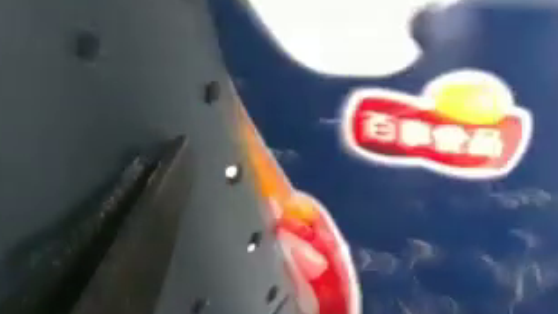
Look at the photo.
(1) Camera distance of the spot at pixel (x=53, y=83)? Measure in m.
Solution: 0.100
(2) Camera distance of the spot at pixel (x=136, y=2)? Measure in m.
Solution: 0.110
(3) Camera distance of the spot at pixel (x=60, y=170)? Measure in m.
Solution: 0.105
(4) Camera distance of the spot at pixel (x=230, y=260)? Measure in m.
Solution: 0.154
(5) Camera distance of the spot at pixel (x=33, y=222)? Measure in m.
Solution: 0.103
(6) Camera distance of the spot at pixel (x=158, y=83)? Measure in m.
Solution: 0.119
